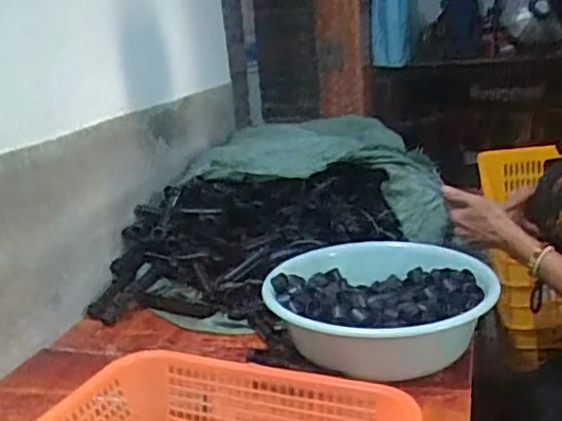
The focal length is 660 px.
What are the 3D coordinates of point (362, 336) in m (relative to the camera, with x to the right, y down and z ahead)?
(0.091, 0.141, 0.730)

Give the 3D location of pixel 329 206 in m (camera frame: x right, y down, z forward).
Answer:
(0.089, -0.007, 1.199)

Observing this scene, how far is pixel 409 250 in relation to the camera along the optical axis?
3.160 ft

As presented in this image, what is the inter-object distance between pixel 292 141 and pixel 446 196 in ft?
1.529

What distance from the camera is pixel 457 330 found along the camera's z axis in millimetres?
749

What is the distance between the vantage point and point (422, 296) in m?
0.809

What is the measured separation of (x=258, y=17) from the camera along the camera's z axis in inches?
96.86

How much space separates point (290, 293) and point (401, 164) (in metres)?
0.462

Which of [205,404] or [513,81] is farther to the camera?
[513,81]

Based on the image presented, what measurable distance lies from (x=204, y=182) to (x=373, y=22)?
154.6 cm

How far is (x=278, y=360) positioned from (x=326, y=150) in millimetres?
514

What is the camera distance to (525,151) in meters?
1.614

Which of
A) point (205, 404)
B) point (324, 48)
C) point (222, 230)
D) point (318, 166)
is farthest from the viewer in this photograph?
point (324, 48)

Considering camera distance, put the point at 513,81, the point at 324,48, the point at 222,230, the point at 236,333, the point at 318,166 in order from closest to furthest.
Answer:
1. the point at 236,333
2. the point at 222,230
3. the point at 318,166
4. the point at 324,48
5. the point at 513,81

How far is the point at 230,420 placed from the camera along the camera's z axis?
0.699 meters

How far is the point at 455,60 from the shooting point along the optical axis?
2.651 m

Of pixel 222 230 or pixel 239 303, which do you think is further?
pixel 222 230

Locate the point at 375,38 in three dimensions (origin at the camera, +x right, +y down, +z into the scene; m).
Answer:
(0.351, -0.640, 2.434)

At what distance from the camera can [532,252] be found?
863 mm

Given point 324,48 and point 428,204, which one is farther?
point 324,48

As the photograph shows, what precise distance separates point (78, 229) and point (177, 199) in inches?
8.13

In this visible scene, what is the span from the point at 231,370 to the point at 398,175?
62.9 centimetres

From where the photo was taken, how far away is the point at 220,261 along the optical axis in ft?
3.468
